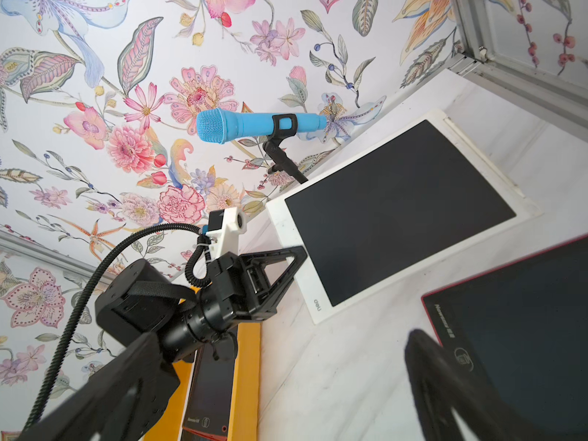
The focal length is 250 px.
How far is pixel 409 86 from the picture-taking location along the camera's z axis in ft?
1.834

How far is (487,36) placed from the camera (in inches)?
19.06

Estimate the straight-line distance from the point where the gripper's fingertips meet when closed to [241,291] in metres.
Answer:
0.184

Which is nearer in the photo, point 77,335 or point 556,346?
point 556,346

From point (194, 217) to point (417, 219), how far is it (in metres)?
0.632

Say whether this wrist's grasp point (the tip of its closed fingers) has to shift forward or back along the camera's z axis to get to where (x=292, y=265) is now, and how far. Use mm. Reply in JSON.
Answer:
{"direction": "forward", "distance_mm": 193}

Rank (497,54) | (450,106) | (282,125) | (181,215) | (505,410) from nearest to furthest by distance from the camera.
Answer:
(505,410) < (282,125) < (450,106) < (497,54) < (181,215)

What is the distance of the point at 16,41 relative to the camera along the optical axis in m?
0.403

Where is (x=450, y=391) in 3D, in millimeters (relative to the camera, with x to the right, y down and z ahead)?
(46, 47, 78)

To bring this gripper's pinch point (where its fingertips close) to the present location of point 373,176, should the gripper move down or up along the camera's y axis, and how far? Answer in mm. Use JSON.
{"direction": "up", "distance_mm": 98}

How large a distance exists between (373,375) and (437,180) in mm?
237

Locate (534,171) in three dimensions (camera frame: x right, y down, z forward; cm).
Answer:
(29.8, -5.7, 32.6)

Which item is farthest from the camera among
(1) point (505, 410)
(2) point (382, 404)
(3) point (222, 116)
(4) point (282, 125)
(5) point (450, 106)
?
(5) point (450, 106)

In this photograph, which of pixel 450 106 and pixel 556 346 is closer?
pixel 556 346

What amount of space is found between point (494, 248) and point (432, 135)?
148 millimetres

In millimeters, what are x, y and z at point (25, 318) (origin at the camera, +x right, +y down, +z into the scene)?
(-761, 261, 656)

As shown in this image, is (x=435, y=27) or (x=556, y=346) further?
(x=435, y=27)

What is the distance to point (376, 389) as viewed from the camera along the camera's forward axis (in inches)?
12.61

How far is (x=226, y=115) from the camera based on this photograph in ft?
1.152

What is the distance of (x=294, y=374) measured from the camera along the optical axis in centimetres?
39.6

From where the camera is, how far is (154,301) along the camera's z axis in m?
0.252

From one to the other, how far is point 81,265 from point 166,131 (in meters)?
0.605

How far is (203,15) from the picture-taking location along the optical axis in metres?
0.421

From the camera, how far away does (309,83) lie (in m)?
0.524

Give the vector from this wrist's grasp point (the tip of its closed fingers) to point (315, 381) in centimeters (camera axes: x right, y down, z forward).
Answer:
(3.5, 17.1, 27.4)

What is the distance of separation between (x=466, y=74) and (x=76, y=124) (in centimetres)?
80.8

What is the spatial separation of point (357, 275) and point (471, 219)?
4.87 inches
